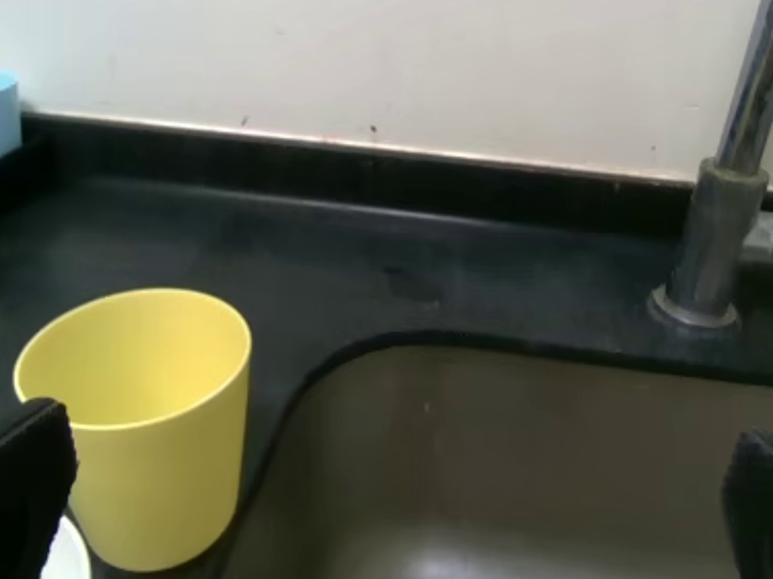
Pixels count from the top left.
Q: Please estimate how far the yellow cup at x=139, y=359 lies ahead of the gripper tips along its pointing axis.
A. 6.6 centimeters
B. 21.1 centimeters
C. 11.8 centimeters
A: C.
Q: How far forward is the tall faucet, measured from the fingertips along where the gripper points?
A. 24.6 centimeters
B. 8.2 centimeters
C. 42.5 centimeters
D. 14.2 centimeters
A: A.
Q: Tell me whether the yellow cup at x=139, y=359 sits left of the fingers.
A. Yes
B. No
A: A.
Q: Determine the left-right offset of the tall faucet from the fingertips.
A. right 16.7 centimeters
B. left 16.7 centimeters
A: A.
